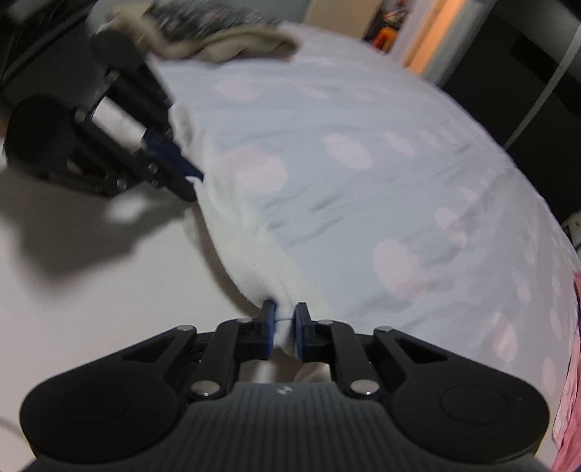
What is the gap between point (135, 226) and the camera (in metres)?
0.18

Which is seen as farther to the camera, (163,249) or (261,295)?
(163,249)

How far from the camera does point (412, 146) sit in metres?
0.42

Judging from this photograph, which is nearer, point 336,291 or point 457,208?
point 336,291

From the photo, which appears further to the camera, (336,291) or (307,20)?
(307,20)

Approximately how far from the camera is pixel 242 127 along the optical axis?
29.0 centimetres

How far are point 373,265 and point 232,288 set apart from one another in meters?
0.13

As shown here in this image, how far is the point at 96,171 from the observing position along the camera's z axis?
0.420 feet

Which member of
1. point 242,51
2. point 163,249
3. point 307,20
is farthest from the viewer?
point 307,20

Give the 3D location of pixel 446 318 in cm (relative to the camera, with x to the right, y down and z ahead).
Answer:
(15.9, 7.4, 22.7)

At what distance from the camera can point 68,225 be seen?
163mm

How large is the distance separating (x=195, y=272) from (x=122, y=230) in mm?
68

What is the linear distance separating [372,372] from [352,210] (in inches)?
8.72

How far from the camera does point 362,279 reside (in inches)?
8.76

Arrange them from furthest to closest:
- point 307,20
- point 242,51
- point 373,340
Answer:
point 307,20
point 242,51
point 373,340

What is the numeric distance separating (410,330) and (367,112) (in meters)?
0.39

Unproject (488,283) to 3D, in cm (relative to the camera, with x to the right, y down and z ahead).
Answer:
(26.7, 5.3, 28.1)

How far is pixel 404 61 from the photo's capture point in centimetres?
258.3

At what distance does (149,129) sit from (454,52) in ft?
7.45

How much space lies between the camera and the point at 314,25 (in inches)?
61.72

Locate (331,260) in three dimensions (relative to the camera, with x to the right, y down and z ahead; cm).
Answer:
(3.9, 1.4, 22.4)

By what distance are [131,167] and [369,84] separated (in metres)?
0.62

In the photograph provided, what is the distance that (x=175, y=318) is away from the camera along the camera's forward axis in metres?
0.16
